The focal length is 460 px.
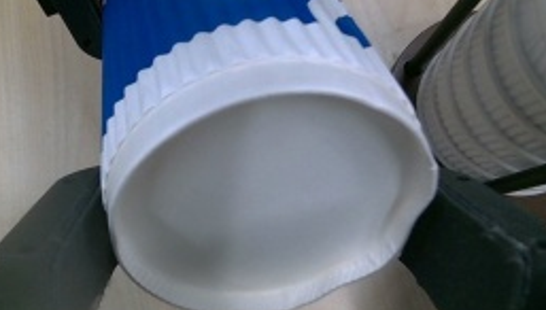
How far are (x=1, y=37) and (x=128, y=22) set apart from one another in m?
0.19

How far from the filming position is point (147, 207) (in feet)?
0.26

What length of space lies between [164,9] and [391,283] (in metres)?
0.18

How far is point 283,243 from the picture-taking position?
94 millimetres

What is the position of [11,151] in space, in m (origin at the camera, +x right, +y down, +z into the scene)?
(-0.133, -0.002, 0.221)

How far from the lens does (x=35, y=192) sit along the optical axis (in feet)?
0.71

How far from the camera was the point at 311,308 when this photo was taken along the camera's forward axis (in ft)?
0.71

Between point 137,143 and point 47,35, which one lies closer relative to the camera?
point 137,143

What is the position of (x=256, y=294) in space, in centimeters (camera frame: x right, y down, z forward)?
(-0.4, 3.0, 9.8)

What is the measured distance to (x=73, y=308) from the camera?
0.228 feet

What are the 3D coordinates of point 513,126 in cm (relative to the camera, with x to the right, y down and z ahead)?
(8.0, -1.0, 16.7)

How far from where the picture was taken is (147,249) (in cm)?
8.5

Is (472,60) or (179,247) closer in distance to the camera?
(179,247)

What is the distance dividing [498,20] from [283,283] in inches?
4.68

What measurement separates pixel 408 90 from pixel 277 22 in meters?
0.17

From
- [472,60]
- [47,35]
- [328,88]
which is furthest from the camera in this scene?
[47,35]

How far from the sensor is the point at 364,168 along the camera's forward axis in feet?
0.28

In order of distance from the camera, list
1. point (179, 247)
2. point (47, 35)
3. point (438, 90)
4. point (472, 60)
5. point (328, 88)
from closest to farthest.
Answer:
1. point (328, 88)
2. point (179, 247)
3. point (472, 60)
4. point (438, 90)
5. point (47, 35)

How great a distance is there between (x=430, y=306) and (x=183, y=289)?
0.16 meters

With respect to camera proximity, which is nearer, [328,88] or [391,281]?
[328,88]

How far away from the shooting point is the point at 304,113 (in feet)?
0.24

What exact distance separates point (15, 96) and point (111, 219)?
19.0 cm

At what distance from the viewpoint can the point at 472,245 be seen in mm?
80
